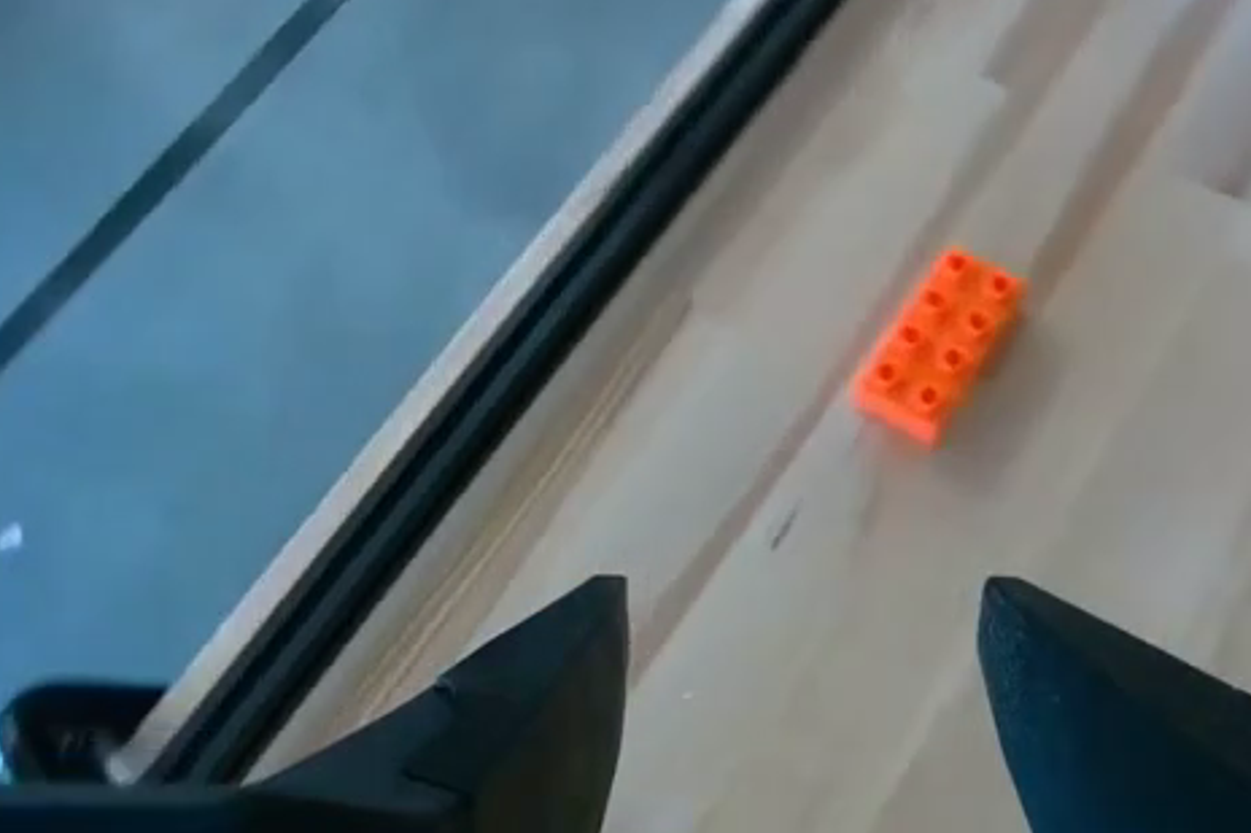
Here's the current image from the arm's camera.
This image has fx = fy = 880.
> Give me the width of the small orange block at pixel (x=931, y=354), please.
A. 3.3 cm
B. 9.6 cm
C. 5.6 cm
A. 3.3 cm
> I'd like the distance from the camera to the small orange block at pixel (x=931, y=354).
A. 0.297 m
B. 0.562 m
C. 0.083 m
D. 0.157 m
A. 0.297 m
